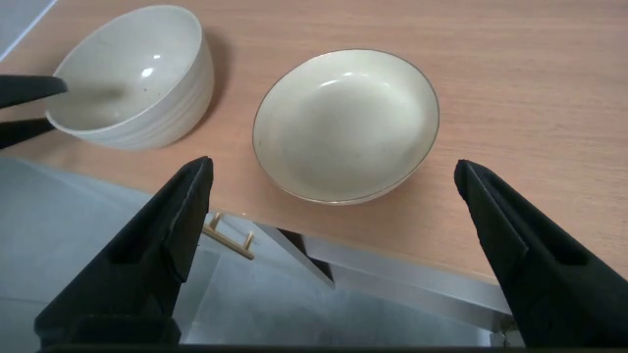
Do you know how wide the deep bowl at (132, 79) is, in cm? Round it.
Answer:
15
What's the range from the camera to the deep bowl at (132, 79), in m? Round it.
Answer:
0.34
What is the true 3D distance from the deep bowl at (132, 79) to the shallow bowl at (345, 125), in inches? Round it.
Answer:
9
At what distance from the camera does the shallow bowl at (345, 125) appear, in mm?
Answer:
295
